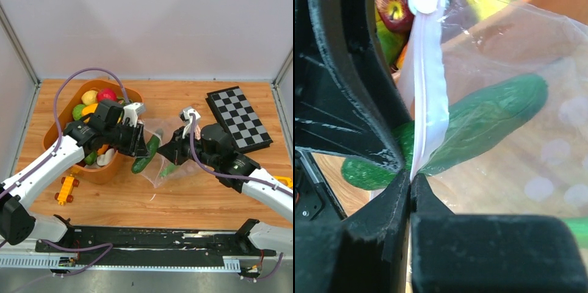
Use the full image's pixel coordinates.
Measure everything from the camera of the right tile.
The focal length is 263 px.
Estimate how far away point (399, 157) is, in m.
0.171
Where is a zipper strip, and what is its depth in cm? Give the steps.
Location: (427, 104)
Endpoints: (414, 90), (446, 89)
Apparent size = √((446 − 414)² + (90 − 89)²) = 32 px
Actual size ≈ 1.6 cm
Depth = focal length × actual size / apparent size = 263 × 1.6 / 32 = 13.2 cm
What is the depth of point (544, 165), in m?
0.339
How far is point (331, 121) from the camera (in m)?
0.155
